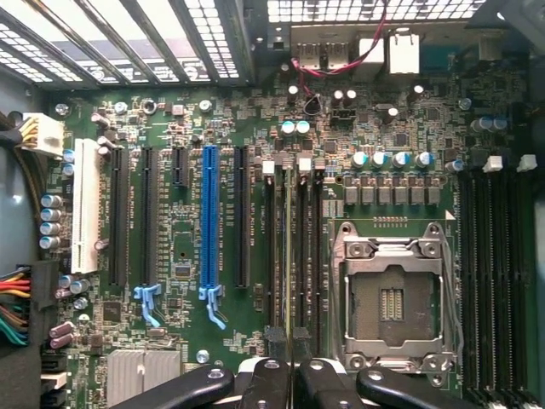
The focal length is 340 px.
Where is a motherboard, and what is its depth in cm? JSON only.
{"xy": [227, 225], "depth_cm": 22.3}
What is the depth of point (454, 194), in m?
0.217
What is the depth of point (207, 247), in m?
0.214
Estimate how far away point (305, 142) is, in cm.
22.3
